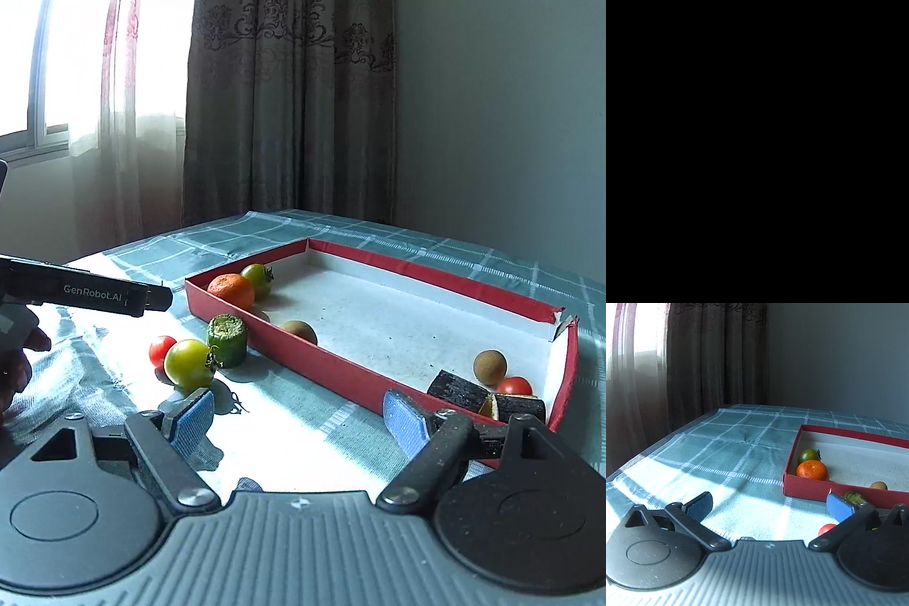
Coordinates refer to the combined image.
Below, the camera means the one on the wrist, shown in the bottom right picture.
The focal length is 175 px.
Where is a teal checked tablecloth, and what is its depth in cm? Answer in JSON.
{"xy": [718, 452], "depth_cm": 31.4}
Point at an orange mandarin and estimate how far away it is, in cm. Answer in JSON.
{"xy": [812, 470], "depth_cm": 21.3}
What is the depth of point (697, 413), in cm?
81.8
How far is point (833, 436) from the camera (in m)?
0.350
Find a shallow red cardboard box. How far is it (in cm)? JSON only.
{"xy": [809, 488], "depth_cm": 20.1}
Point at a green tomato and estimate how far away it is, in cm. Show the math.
Location: (809, 456)
Endpoints: (798, 458), (818, 454)
Size in the image = √((818 − 798)² + (458 − 454)²) = 20 px
Actual size ≈ 3.1 cm
Depth = focal length × actual size / size in the image = 175 × 3.1 / 20 = 27.1 cm
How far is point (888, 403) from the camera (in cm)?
95.2
